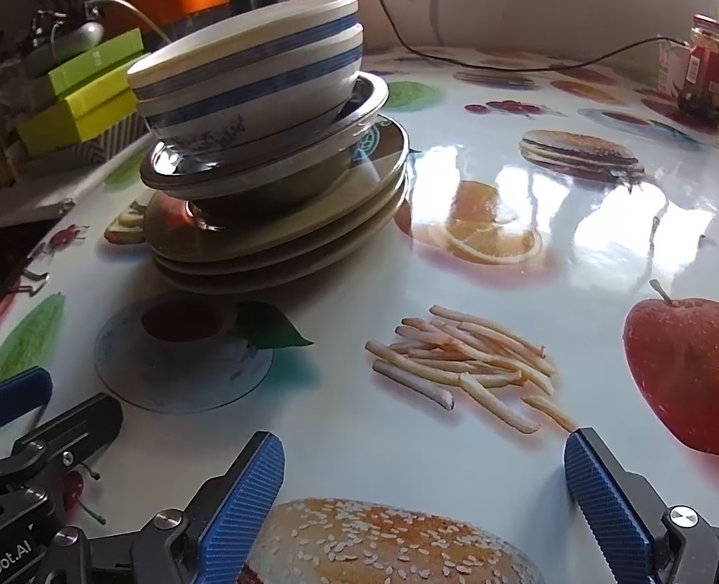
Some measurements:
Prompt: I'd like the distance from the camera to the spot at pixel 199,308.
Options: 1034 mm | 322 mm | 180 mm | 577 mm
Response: 180 mm

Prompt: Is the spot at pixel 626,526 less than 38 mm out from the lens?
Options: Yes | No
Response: No

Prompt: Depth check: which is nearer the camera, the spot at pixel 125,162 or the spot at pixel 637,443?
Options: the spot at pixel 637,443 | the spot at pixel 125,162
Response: the spot at pixel 637,443

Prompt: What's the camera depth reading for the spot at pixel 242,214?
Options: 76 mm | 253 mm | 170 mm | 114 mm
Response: 170 mm

